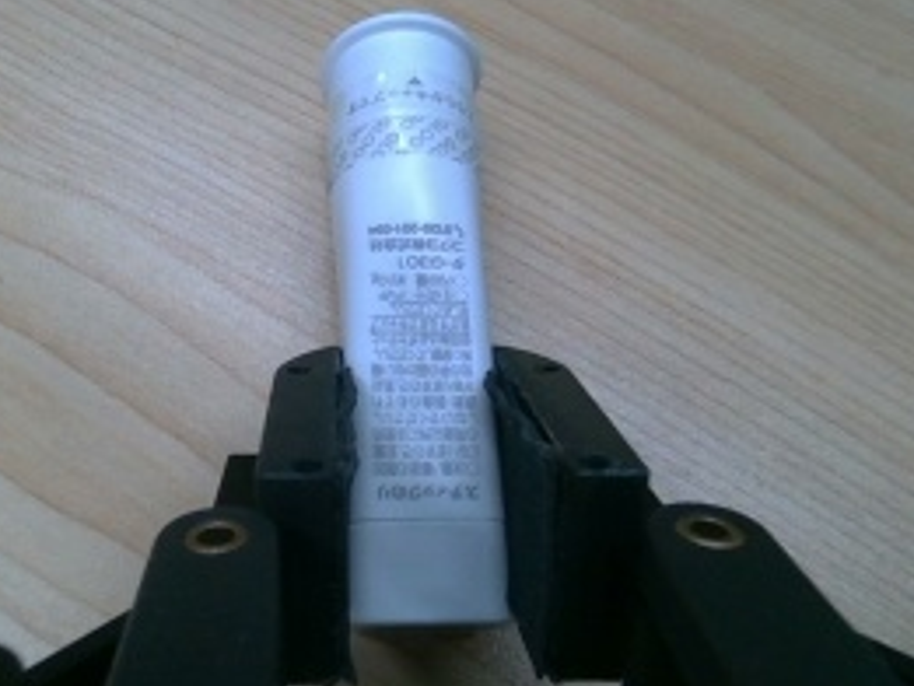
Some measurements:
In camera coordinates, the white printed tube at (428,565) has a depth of 78mm.
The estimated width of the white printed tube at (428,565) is 16mm.
